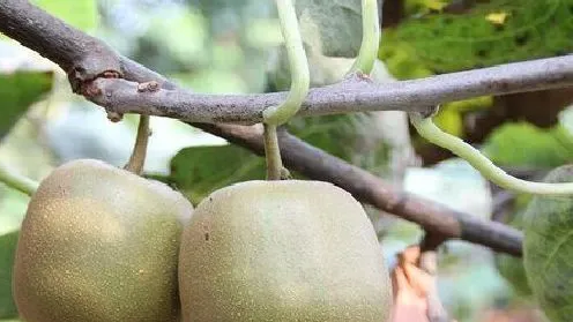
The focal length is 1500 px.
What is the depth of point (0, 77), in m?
0.571
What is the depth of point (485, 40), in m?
0.585
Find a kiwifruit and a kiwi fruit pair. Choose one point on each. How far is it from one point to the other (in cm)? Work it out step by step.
Kiwifruit: at (283, 282), depth ≈ 37.2 cm
Kiwi fruit pair: at (208, 268), depth ≈ 37.9 cm
Offset across the image ≈ 1.9 cm
Depth offset = 37.9 − 37.2 = 0.7 cm
Total distance = √(offset across the image² + depth offset²) = √(1.9² + 0.7²) = 2.0 cm
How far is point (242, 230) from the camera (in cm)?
37.8
